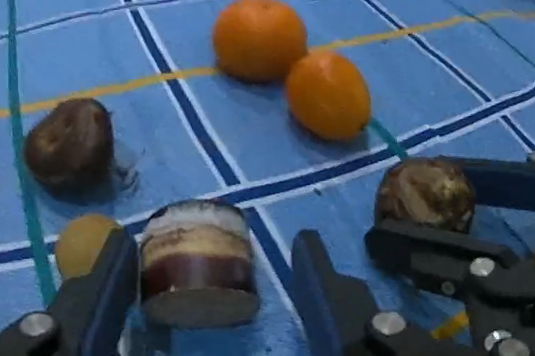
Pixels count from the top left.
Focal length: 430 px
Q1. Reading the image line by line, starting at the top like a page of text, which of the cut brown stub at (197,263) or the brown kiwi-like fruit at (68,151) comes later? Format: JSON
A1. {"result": "the cut brown stub"}

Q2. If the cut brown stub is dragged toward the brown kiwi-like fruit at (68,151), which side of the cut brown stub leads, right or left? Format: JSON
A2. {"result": "left"}

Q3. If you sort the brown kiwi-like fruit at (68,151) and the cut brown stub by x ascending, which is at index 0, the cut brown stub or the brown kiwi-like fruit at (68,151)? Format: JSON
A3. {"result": "the brown kiwi-like fruit"}

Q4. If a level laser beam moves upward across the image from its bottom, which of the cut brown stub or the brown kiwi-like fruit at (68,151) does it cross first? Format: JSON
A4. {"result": "the cut brown stub"}

